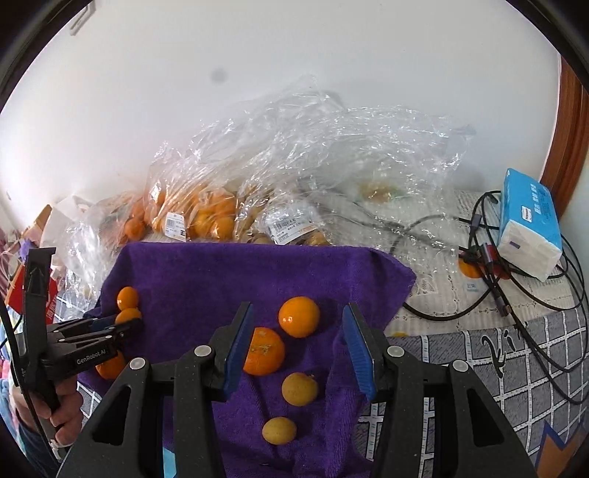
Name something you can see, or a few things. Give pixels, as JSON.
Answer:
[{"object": "blue tissue pack", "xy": [530, 228]}]

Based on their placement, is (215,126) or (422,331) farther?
(215,126)

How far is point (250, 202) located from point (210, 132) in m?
0.117

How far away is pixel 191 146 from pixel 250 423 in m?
0.324

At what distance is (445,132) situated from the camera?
148 mm

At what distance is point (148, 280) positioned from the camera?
0.840 ft

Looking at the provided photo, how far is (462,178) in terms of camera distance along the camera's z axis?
0.266 metres

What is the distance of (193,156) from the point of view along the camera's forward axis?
0.272m

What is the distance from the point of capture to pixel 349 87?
0.218m

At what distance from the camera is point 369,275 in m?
0.179

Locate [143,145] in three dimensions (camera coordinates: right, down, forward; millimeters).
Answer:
(-281, -191, 306)

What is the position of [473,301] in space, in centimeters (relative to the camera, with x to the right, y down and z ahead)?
(17.0, 5.0, 16.8)

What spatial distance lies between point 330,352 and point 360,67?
0.994 ft

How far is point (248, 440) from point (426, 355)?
0.160 meters

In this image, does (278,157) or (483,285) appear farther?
(278,157)

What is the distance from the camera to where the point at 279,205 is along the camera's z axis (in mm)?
237

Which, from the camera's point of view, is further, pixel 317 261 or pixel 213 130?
pixel 213 130

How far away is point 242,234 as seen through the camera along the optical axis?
9.64 inches
